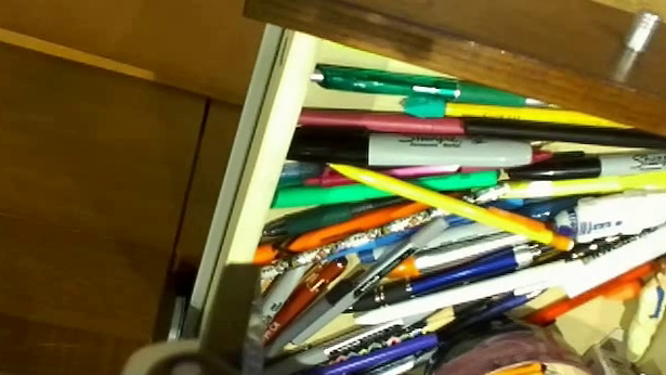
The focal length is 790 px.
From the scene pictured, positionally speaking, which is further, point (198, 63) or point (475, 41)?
point (198, 63)

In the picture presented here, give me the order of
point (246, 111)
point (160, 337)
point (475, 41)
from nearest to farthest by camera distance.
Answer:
point (475, 41) → point (246, 111) → point (160, 337)

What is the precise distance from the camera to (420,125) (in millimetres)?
417

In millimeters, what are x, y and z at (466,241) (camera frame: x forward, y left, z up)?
(467, -78, -32)

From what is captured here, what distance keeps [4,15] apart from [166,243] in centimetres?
31.2

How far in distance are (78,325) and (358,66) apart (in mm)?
202

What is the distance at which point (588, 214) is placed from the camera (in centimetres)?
44.2

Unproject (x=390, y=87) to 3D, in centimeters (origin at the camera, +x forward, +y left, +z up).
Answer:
(40.6, -2.9, 5.1)

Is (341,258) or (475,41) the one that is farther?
(341,258)

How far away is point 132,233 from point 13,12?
1.001 feet

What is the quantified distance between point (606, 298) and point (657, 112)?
213 mm

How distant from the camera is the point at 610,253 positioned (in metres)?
0.459

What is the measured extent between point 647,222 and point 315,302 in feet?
0.651

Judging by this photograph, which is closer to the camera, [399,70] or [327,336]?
[399,70]

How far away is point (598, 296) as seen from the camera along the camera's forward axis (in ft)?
1.605

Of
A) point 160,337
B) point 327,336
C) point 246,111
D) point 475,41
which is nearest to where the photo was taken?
point 475,41

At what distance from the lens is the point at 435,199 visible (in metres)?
0.432

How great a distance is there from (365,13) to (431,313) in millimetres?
253

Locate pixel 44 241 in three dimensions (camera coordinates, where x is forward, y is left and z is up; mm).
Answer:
(469, 171, -32)

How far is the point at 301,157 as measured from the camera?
41.9cm

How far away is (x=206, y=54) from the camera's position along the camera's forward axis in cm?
73.9

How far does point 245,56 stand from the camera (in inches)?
29.94

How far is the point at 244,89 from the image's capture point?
0.704 meters
